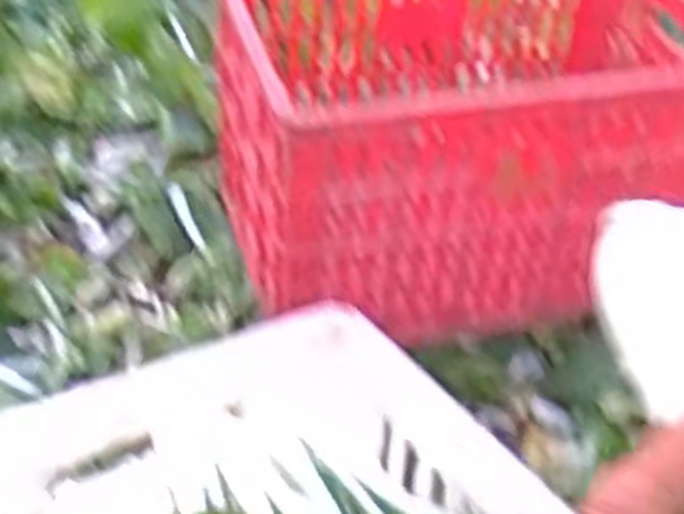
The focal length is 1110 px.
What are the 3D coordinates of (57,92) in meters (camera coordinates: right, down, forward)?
(-0.391, -0.226, 1.542)

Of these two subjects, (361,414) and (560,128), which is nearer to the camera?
(361,414)

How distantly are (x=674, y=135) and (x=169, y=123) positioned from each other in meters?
0.718

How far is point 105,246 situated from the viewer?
132.4 centimetres

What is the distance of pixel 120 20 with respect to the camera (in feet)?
5.430

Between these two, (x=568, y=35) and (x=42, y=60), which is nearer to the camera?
(x=568, y=35)

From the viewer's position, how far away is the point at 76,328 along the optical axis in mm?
1192

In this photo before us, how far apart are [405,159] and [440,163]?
0.035 m

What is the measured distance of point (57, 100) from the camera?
5.014 feet

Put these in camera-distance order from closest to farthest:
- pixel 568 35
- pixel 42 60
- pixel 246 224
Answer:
pixel 246 224 → pixel 568 35 → pixel 42 60

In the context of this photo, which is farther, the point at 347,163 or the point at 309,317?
the point at 347,163

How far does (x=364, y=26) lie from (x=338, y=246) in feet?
1.166

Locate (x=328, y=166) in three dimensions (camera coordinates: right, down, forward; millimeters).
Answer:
(-13, -84, 1041)

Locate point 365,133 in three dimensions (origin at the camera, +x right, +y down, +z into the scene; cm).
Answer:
(2.2, -11.2, 102.1)

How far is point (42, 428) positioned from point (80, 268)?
670mm

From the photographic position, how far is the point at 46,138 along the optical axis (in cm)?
150.0

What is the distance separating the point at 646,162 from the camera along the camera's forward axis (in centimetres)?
110.1

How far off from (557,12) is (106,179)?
0.605m

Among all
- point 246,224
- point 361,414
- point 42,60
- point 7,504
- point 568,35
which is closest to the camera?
point 7,504

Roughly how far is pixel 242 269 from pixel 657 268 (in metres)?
0.952

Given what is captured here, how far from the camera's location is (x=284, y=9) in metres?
1.301

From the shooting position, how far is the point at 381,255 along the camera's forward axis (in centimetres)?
112.0

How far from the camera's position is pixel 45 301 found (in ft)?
3.970
